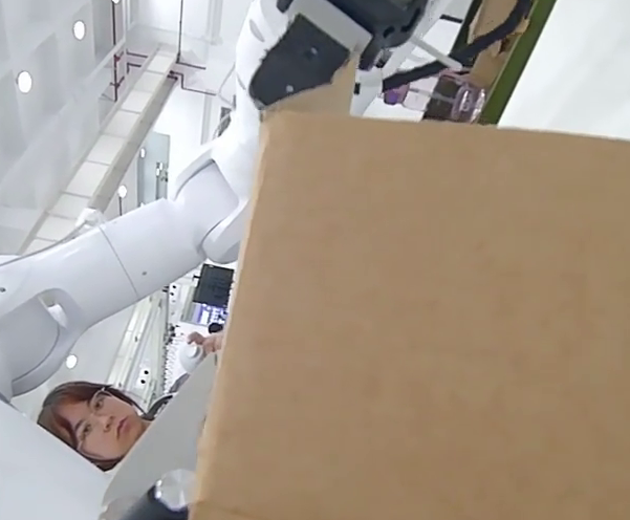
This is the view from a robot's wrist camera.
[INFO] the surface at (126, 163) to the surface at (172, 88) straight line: 3.9 feet
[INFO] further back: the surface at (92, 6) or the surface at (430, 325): The surface at (92, 6)
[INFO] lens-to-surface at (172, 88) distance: 22.4 feet
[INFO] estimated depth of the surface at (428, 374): 0.2 feet
